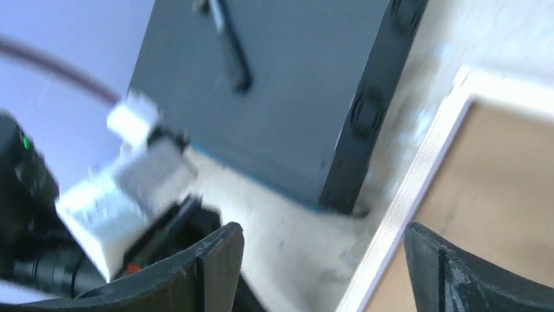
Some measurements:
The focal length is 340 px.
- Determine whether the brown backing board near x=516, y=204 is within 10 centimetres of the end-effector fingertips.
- No.
